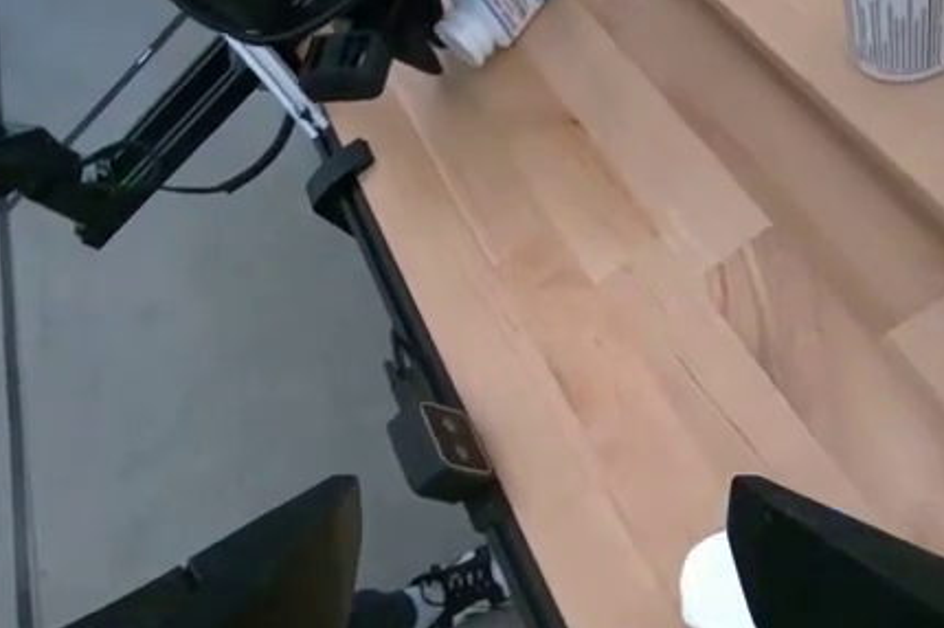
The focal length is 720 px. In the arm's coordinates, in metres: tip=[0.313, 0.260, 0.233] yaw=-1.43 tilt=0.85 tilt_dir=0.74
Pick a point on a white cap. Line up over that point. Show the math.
White cap: pixel (464, 34)
Going straight down, the gripper lands at: (818, 575)
Offset right in the picture ≈ -0.171 m
Offset up in the picture ≈ 0.354 m
Picture right, in the arm's axes = (cos(yaw), sin(yaw)) = (cos(-1.43), sin(-1.43)) = (0.140, -0.990)
Picture up, in the arm's axes = (-sin(yaw), cos(yaw)) = (0.990, 0.140)
Move = offset right × picture right + offset up × picture up = -0.171 × (0.140, -0.990) + 0.354 × (0.990, 0.140) = (0.327, 0.219) m
Target = tip + move = (0.313, 0.260) + (0.327, 0.219) = (0.640, 0.479) m
Length of the move = √(0.327² + 0.219²) = 0.394 m
Lined up before moving (within 0.02 m)? 0.394 ≥ 0.02, so no
